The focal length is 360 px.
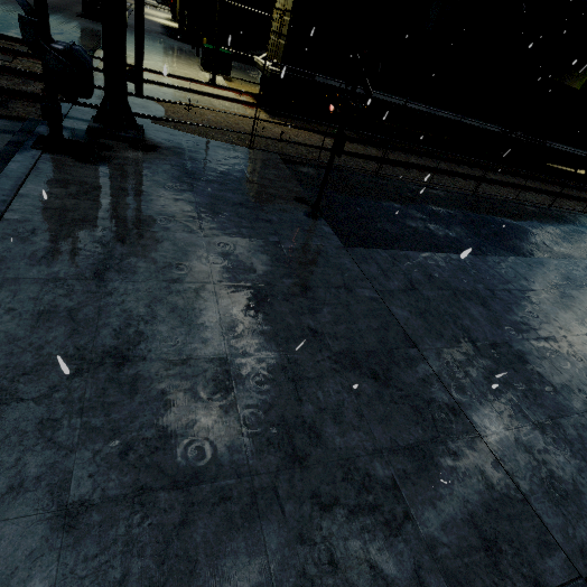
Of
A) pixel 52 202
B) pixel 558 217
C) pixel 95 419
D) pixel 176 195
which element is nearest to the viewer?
pixel 95 419

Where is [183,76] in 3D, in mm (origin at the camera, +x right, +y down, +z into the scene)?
(-4472, -8776, 14598)

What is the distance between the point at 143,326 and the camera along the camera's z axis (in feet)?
12.4

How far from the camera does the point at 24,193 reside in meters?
5.17

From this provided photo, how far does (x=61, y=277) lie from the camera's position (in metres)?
4.03

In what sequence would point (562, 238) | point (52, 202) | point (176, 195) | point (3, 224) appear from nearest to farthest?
point (3, 224)
point (52, 202)
point (176, 195)
point (562, 238)

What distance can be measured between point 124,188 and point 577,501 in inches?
285

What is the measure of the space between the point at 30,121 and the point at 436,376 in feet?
30.9

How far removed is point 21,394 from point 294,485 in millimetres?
2297

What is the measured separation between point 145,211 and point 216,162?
122 inches

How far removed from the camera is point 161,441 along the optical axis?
287cm

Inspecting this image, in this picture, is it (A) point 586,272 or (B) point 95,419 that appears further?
(A) point 586,272

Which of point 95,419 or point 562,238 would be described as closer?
point 95,419

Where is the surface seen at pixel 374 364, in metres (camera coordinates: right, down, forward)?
(0.96, 0.84, 4.23)

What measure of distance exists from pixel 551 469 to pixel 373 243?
5305 mm

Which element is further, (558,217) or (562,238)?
(558,217)

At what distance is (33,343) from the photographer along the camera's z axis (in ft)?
10.7

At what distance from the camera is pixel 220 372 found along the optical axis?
356 centimetres

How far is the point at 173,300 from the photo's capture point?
4203 millimetres

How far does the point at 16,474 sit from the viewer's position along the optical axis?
244 cm

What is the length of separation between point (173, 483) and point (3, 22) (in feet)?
71.8

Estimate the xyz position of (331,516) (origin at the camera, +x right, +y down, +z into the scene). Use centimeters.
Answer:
(29, 172, 275)

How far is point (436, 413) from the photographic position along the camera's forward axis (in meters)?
3.87
